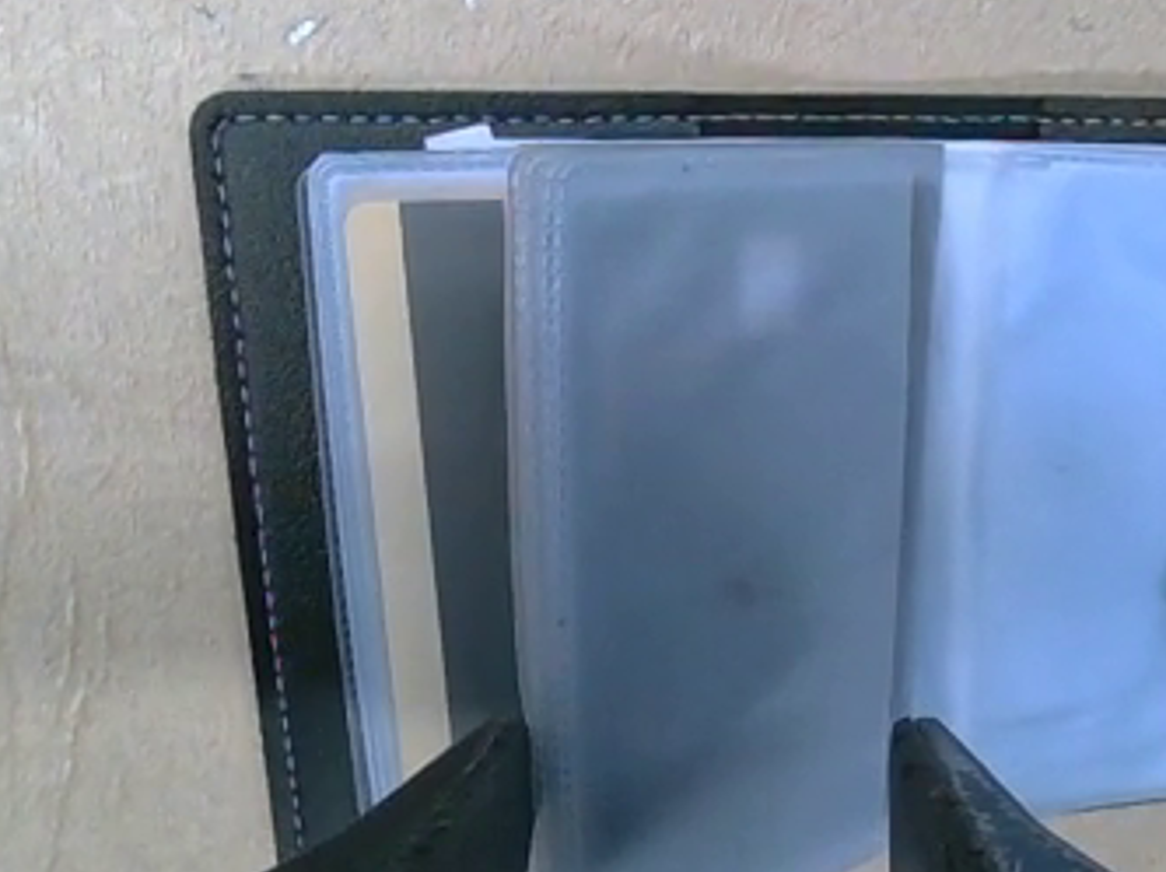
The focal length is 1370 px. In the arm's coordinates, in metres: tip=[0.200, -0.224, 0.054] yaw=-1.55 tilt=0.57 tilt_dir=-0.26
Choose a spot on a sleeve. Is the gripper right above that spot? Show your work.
Sleeve: at (716, 474)
Spot straight below the gripper: (697, 714)
Offset right in the image ≈ 0.003 m
Offset up in the image ≈ 0.028 m
Image right, in the arm's axes = (cos(yaw), sin(yaw)) = (cos(-1.55), sin(-1.55)) = (0.021, -1.000)
Image up, in the arm's axes = (-sin(yaw), cos(yaw)) = (1.000, 0.021)
Move = offset right · image right + offset up · image up = 0.003 · (0.021, -1.000) + 0.028 · (1.000, 0.021) = (0.028, -0.002) m
Target = tip + move = (0.200, -0.224) + (0.028, -0.002) = (0.228, -0.226) m
Length of the move = √(0.028² + (-0.002)²) = 0.028 m
Lined up (within 0.02 m)? 0.028 ≥ 0.02, so no
